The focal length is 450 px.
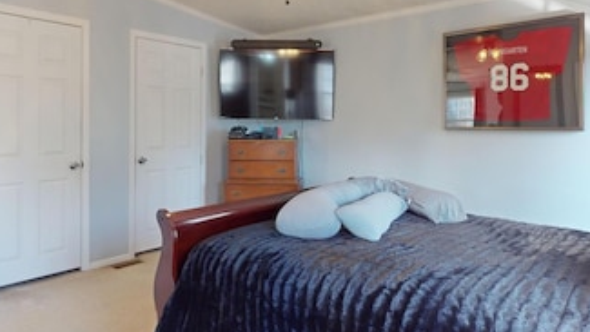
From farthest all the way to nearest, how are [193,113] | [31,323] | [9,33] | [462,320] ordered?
[193,113]
[9,33]
[31,323]
[462,320]

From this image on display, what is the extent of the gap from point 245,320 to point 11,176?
2.65 m

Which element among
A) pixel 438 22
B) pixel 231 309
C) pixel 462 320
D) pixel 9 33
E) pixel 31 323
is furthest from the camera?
pixel 438 22

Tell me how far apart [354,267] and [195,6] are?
362cm

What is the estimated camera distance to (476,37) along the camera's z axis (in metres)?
3.64

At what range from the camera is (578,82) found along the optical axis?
10.5 ft

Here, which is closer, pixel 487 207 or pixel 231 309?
pixel 231 309

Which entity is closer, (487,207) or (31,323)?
(31,323)

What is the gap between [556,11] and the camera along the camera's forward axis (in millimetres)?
3292

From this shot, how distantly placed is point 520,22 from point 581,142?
0.97 metres

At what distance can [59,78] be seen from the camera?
355cm

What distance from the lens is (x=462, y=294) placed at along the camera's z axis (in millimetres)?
1280

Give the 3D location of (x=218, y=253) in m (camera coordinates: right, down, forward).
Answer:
(-0.30, 0.35, 1.79)

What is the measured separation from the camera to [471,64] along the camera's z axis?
3.68 meters

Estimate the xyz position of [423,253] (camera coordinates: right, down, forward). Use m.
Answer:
(0.47, 0.32, 1.67)

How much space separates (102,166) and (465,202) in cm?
309

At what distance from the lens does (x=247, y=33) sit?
5000mm

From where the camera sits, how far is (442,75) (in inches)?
153

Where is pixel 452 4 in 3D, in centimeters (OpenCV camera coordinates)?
(129, -132, 379)

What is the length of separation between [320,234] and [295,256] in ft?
0.79

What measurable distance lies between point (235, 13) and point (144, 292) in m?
2.77

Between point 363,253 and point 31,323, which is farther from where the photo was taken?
point 31,323

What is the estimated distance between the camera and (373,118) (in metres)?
4.37
